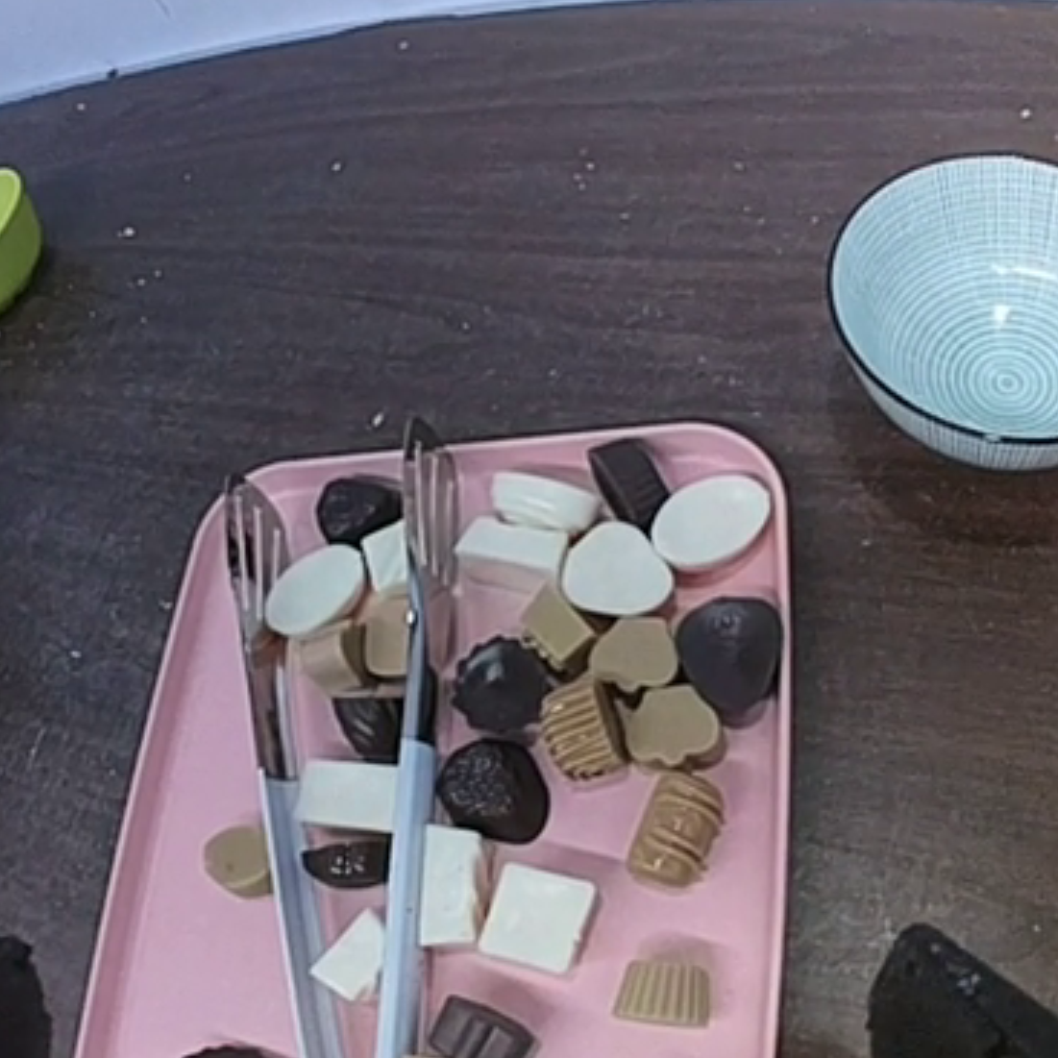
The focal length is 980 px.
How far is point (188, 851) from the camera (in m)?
0.315
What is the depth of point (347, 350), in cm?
42.0
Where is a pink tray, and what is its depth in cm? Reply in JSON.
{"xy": [157, 967], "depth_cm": 29.5}
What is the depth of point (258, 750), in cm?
29.8
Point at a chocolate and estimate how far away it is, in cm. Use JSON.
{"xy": [491, 785], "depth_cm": 27.4}
